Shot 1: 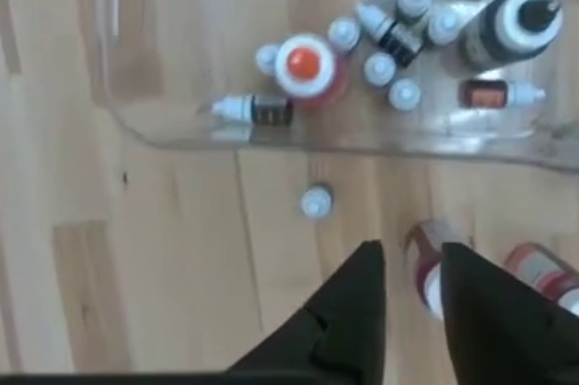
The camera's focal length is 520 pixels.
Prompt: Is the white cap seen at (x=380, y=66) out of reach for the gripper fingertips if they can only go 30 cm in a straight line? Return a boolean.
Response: False

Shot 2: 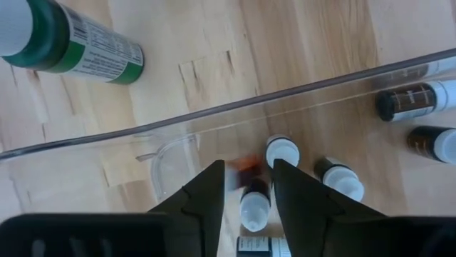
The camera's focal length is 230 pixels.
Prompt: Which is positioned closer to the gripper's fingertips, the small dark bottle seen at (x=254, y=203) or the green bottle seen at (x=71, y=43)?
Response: small dark bottle

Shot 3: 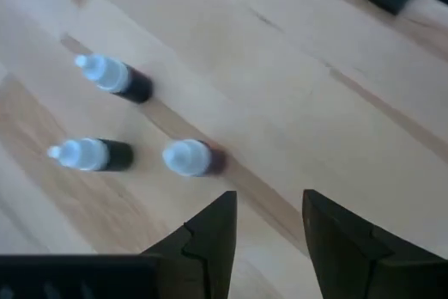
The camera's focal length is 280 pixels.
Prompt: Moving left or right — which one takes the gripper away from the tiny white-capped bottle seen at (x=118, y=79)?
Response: right

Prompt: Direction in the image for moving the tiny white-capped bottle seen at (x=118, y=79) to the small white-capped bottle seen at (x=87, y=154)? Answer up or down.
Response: down

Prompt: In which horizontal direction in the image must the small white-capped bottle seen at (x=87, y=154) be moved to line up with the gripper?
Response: right

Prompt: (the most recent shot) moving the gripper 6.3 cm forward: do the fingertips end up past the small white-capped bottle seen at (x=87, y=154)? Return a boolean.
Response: True

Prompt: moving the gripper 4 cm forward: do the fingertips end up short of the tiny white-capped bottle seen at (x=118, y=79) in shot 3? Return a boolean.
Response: True

